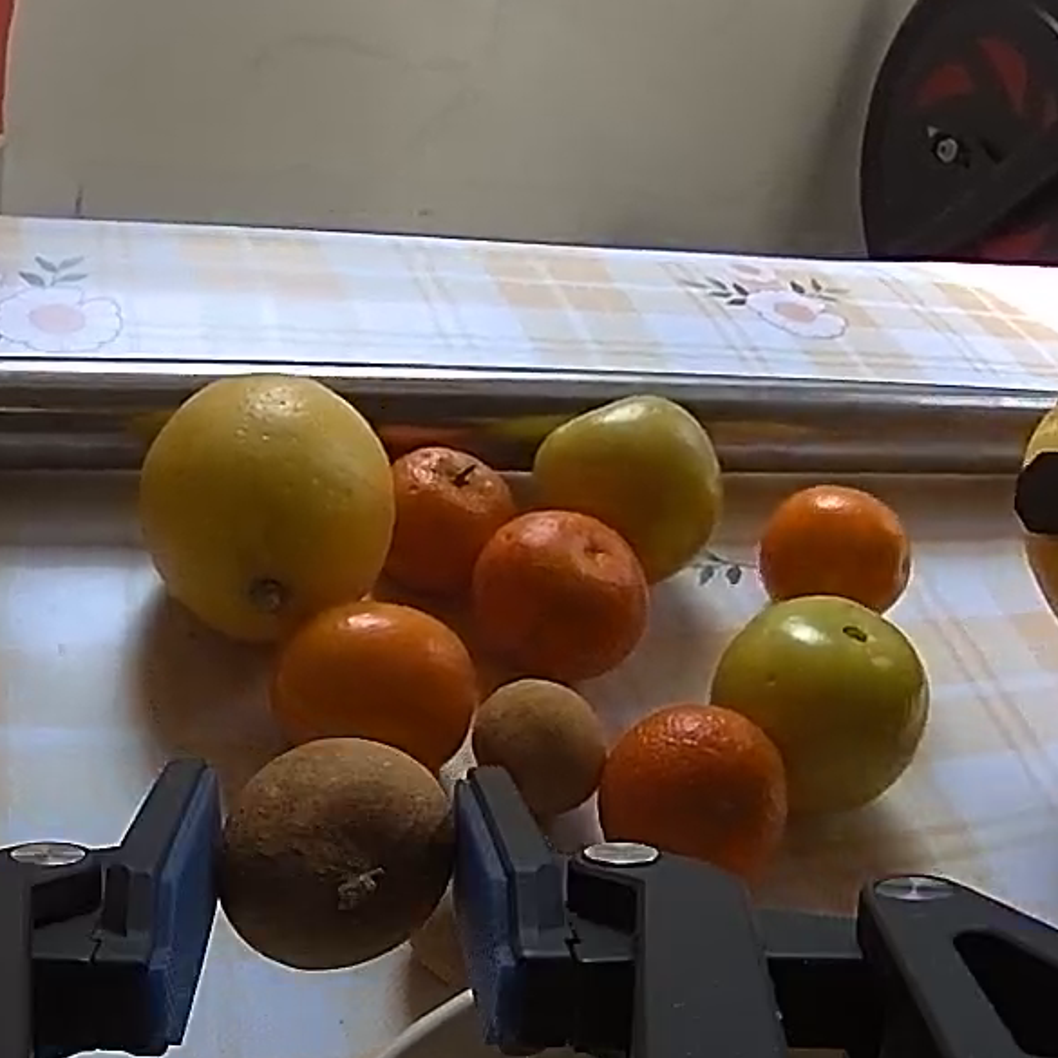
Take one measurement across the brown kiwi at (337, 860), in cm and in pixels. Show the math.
Physical size ≈ 2.5 cm
Opposite edges: (337, 740), (337, 968)
Size in pixels = 968 − 740 = 228 px
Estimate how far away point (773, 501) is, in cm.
37.2
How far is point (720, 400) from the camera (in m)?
0.364
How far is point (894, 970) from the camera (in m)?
0.083
